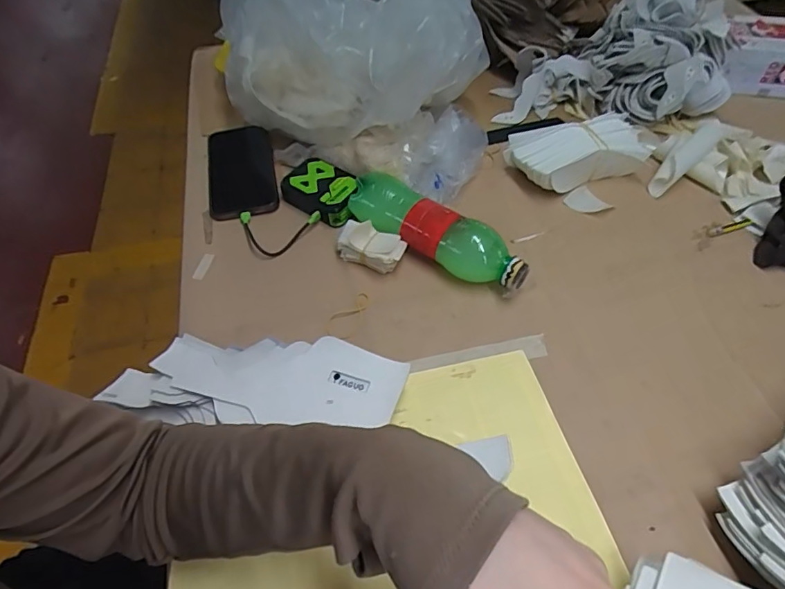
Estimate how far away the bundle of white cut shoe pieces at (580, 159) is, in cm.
59.1
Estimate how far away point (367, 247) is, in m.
0.494
